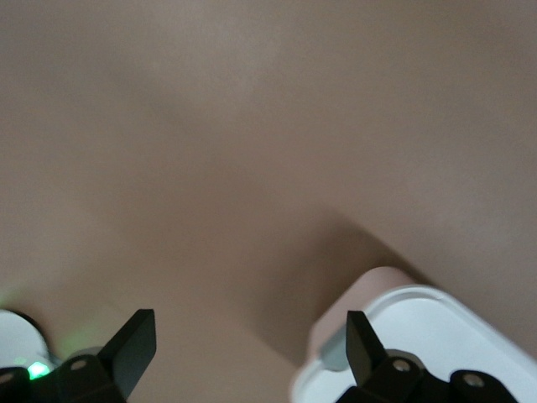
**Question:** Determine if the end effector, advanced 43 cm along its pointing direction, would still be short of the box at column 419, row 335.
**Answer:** Nope.

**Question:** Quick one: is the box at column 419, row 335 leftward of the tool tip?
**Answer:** Nope.

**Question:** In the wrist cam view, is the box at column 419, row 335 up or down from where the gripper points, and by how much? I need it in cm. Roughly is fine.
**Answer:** Down by 10 cm.

